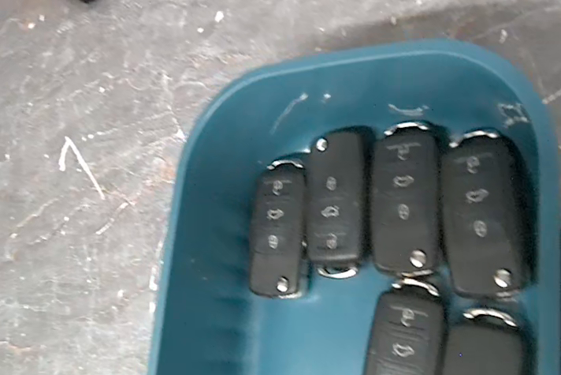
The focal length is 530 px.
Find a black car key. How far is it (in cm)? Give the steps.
Position in the image: (403, 354)
Edges: (366, 360), (438, 371)
Span in the image = √((438 - 366)² + (371 - 360)²) = 73 px
Physical span ≈ 3.1 cm
Depth = focal length × physical span / span in the image = 530 × 3.1 / 73 = 22.5 cm
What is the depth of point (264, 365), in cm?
28.6
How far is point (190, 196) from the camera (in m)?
0.260
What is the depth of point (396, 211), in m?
0.245
